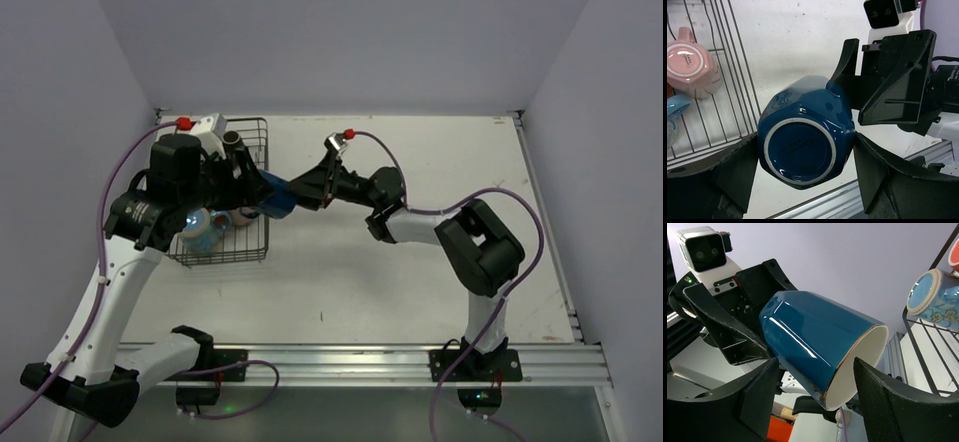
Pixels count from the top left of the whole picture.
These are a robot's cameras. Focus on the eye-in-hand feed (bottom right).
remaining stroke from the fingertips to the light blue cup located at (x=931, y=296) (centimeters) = 14
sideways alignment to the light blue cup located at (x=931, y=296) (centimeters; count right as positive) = 18
